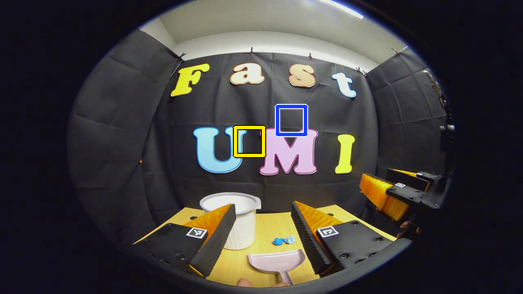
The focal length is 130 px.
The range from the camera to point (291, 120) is 0.706 m.
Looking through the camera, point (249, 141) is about 0.706 m away.
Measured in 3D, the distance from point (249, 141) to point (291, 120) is 0.270 m.
